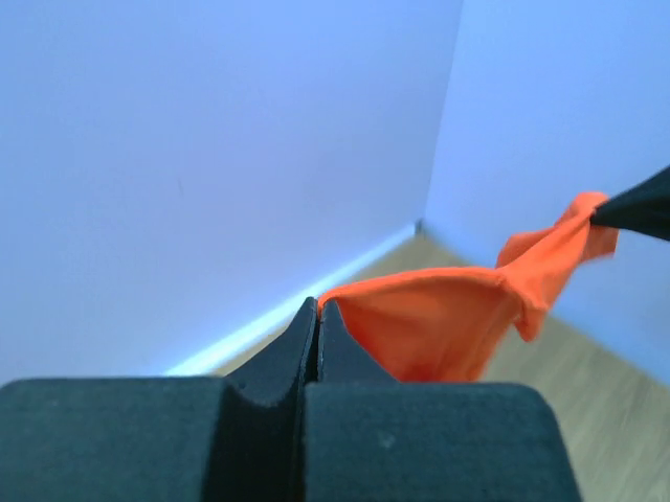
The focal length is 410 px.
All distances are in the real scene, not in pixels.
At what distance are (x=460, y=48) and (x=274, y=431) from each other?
82.6 cm

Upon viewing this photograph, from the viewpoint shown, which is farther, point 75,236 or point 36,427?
point 75,236

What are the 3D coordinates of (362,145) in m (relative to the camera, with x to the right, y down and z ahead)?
(0.044, -0.193, 0.720)

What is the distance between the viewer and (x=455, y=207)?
0.920m

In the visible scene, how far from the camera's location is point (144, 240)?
53.0cm

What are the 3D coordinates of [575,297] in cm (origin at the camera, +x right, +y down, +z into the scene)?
(46.1, 8.1, 78.9)

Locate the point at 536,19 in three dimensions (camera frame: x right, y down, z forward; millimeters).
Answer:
(306, -364, 623)

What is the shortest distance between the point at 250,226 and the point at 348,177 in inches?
8.10

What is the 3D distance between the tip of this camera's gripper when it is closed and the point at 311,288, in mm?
685

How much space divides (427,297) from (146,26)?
1.377ft

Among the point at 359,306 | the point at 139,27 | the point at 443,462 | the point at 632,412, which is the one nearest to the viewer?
the point at 443,462

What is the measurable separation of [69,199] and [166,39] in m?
0.200

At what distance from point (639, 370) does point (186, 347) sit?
2.519ft

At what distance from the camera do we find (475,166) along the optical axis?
2.719 feet

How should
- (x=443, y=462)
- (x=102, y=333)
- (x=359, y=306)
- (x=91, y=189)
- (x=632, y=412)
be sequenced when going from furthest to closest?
(x=632, y=412) > (x=102, y=333) > (x=91, y=189) > (x=359, y=306) > (x=443, y=462)

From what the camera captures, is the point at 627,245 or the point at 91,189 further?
the point at 627,245

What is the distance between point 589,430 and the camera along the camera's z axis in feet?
2.023

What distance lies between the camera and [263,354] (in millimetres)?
94

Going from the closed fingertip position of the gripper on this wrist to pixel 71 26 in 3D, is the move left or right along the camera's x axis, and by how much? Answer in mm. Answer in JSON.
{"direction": "left", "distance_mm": 233}

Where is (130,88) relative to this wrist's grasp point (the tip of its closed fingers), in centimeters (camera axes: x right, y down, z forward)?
(-21.0, -19.4, 27.4)

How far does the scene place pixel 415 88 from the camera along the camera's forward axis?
0.731 m

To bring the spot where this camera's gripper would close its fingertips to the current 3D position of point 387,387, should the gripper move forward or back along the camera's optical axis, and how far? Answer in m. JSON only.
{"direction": "back", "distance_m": 0.116}

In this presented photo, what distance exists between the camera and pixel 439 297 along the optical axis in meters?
0.142

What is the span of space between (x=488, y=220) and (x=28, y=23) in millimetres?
790

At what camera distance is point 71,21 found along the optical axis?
14.30 inches

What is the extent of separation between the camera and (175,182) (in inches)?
20.31
